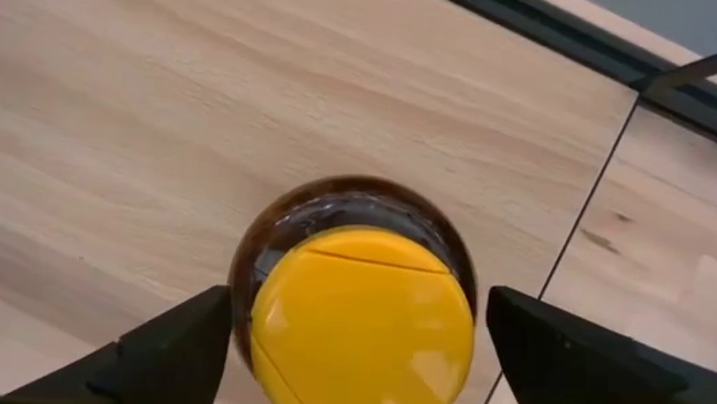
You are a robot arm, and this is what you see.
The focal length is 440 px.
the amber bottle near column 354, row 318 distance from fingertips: 22 mm
